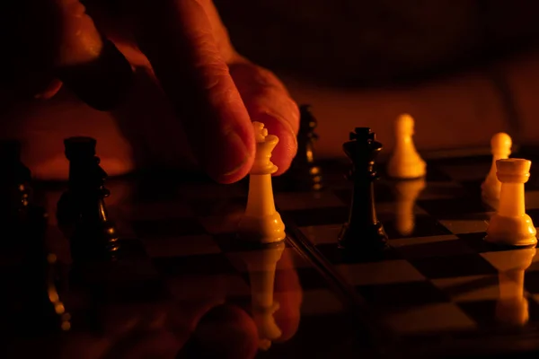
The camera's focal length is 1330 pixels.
[request] need distance point (445, 293) to point (155, 289)
[a] 16.0 cm
[b] 44.5 cm
[c] 26.6 cm
[d] 9.6 cm
[reply] [d]
[request] Can you tell how far the white rook is from the camera?
[a] 49.0 cm
[b] 88.8 cm
[reply] [a]
[request] Which one is deeper in the image, point (391, 177) or point (445, 293)?
[a] point (445, 293)
[b] point (391, 177)
[reply] [b]
[request] At what distance from the camera does point (241, 262) appear?
[a] 7.1 cm
[b] 13.3 cm
[c] 25.0 cm
[d] 46.9 cm
[reply] [d]
[request] Estimate the real-world distance between the white rook near (512, 205) and point (391, 177).
[a] 9.9 cm
[b] 21.4 cm
[reply] [a]
[request] Depth reading at point (155, 289)?
[a] 44.3 cm
[b] 24.6 cm
[reply] [a]
